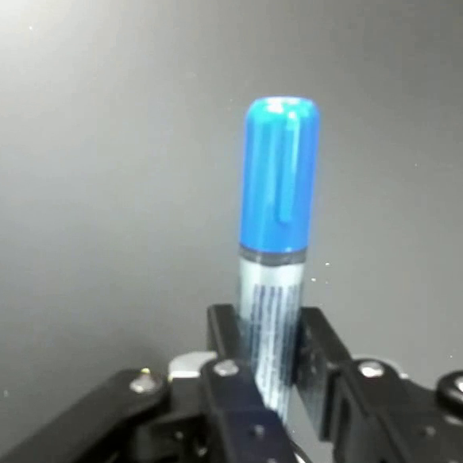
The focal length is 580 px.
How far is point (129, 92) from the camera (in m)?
0.367
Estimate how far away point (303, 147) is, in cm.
14.1
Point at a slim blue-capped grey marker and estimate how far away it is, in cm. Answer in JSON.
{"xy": [282, 119], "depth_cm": 13.7}
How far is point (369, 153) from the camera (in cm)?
37.2
